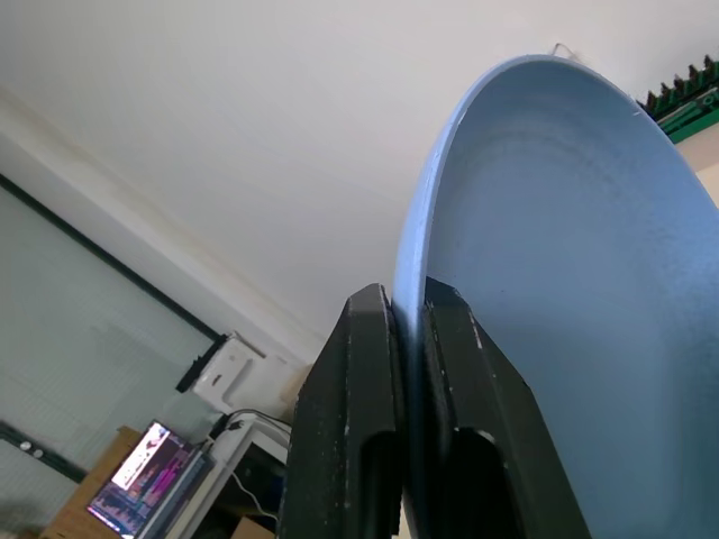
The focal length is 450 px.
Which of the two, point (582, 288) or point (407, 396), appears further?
point (582, 288)

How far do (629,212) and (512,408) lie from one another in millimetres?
154

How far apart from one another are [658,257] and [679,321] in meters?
0.028

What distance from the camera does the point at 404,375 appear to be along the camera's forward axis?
0.075 meters

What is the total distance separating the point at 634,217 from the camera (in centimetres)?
18.0

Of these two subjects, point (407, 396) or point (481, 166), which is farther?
point (481, 166)

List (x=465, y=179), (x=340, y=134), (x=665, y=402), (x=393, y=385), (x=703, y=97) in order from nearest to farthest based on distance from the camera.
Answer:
1. (x=393, y=385)
2. (x=465, y=179)
3. (x=665, y=402)
4. (x=703, y=97)
5. (x=340, y=134)

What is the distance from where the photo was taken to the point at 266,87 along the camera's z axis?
0.890 m

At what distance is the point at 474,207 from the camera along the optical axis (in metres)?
0.127

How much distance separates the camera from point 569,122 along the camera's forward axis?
157mm

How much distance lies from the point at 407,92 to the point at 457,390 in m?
0.791

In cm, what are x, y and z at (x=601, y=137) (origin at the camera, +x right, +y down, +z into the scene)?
(9.4, -5.0, 16.7)

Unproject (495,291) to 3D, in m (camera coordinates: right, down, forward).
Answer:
(0.041, 0.006, 0.126)

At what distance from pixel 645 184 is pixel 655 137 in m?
0.019

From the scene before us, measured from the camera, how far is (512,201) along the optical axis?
13.9 centimetres

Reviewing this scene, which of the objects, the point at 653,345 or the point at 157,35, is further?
the point at 157,35

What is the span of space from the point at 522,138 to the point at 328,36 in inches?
28.66

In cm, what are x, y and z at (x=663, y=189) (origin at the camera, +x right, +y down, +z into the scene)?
(12.9, -3.3, 18.2)

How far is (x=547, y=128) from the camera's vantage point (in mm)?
151

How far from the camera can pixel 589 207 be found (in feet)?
0.543

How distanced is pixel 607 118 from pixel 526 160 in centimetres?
4.7

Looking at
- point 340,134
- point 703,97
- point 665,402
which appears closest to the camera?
point 665,402

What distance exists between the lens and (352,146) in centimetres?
90.7
